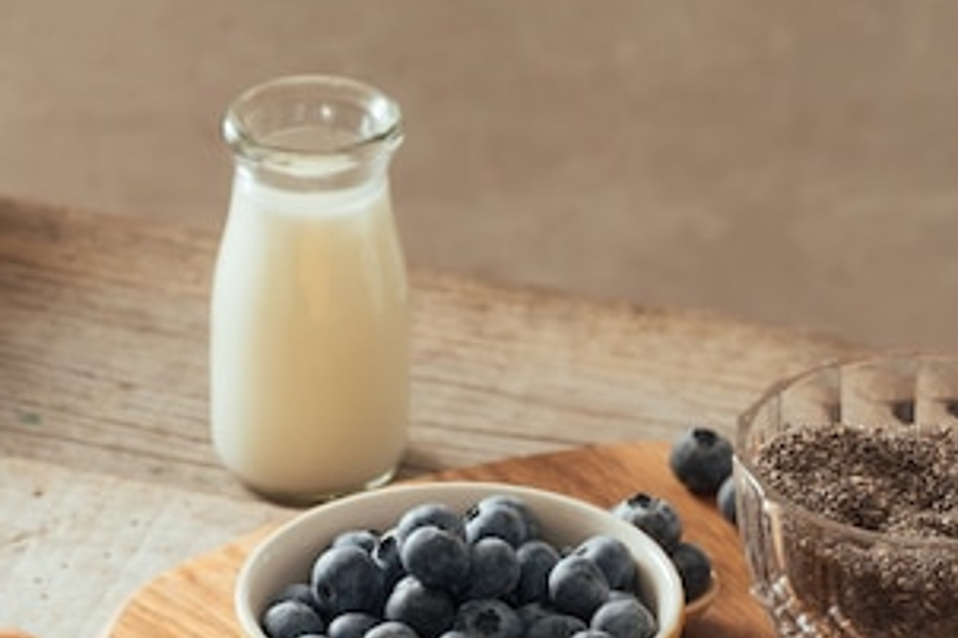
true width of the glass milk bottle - 1.9 inches
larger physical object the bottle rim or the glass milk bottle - the glass milk bottle
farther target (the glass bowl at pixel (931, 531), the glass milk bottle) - the glass milk bottle
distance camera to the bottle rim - 41.8 inches
